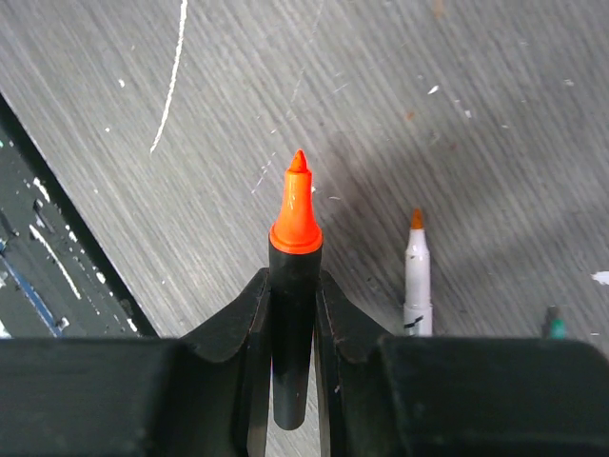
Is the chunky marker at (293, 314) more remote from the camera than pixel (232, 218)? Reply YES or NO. NO.
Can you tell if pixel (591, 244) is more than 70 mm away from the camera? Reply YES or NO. YES.
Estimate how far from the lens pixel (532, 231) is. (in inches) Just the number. 4.8
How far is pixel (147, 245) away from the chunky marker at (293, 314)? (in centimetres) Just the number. 9.8
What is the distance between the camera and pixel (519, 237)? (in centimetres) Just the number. 12.3
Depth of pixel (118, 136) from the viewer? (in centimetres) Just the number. 16.9
